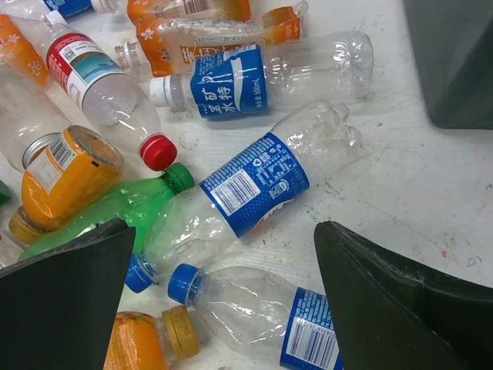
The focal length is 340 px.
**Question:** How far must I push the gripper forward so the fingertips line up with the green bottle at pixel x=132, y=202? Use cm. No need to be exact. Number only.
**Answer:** 9

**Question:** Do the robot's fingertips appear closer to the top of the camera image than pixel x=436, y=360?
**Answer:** yes

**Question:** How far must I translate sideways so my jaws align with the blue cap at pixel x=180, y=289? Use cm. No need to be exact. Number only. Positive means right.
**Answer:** -3

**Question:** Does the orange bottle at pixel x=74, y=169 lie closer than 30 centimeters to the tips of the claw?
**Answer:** yes

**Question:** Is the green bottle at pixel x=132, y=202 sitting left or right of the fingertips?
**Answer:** left

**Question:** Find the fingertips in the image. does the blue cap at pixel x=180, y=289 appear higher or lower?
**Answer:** lower

